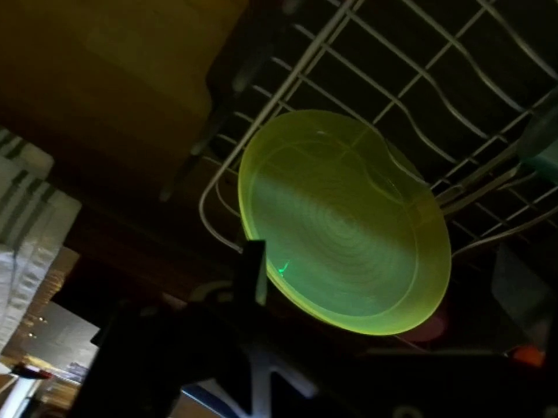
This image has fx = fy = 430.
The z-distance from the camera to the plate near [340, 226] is 12.8 in.
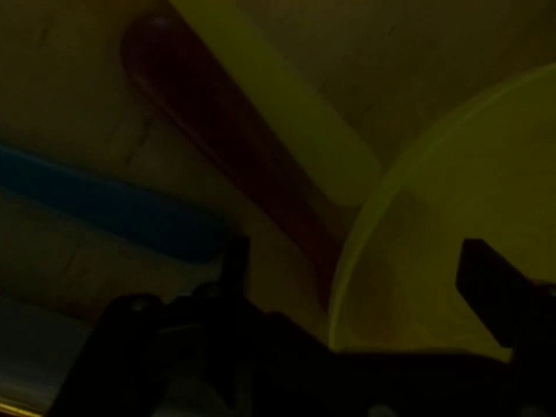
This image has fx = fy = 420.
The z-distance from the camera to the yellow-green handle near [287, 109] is 5.4 in.
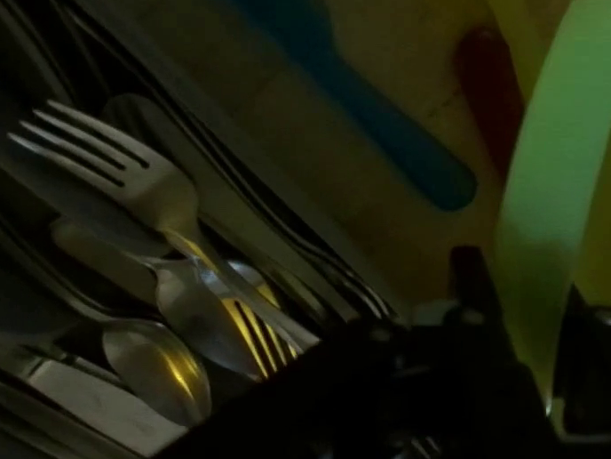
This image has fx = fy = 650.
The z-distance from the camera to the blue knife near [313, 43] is 9.8 in.
